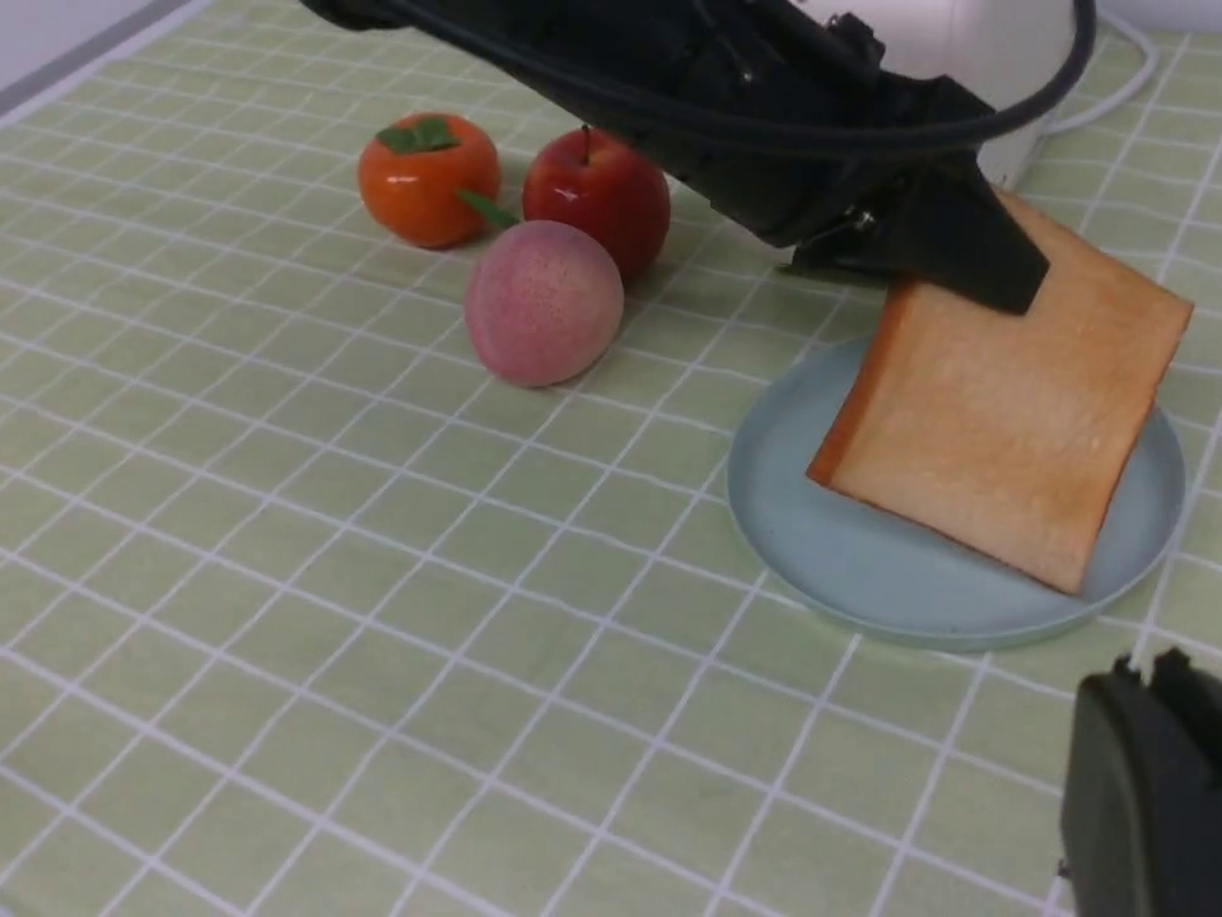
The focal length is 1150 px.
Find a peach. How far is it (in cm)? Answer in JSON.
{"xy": [547, 288], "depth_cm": 55.8}
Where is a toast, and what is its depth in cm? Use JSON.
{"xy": [994, 412], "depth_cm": 43.9}
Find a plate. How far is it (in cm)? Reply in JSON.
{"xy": [899, 581], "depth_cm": 47.0}
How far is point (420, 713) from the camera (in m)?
0.46
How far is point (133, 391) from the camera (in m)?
0.66
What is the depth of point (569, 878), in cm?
40.0
